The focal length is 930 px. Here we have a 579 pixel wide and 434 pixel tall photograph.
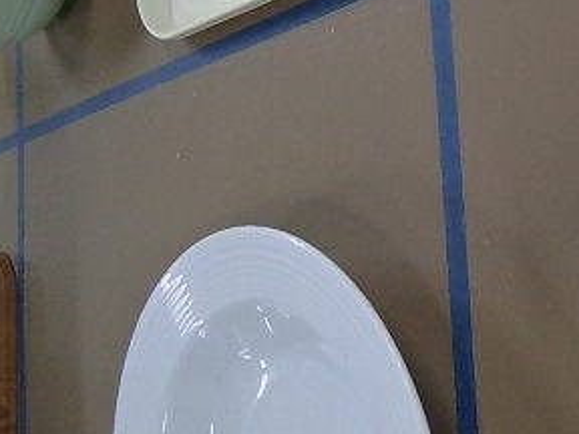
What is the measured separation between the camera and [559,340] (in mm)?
294

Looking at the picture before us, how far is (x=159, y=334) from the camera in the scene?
43.4cm

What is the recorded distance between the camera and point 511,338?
311 mm

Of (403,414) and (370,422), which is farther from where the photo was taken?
(370,422)

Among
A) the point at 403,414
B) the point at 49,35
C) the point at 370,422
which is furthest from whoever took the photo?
the point at 49,35

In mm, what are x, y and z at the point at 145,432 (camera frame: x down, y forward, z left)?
(100, 446, 65)

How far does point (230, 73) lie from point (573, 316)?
0.742 feet

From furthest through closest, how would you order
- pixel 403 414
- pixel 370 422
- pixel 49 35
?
pixel 49 35
pixel 370 422
pixel 403 414

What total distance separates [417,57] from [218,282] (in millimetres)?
127

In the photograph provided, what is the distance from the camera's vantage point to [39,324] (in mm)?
627

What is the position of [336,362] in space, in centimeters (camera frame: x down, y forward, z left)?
(5.8, 37.2, -1.9)

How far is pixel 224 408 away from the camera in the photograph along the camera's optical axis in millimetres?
429

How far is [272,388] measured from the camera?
40.7 centimetres

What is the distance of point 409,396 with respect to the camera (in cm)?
29.8

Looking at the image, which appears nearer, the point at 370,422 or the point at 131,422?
the point at 370,422

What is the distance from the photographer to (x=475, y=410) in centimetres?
32.3

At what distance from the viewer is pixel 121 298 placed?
1.764 feet

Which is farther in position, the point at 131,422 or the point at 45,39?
the point at 45,39

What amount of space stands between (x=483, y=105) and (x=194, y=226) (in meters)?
0.199

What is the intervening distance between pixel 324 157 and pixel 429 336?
94 mm

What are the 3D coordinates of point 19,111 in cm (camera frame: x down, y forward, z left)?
(-7.2, 66.2, 18.2)

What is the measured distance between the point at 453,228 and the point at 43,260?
36.2cm

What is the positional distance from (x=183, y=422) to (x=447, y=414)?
148mm
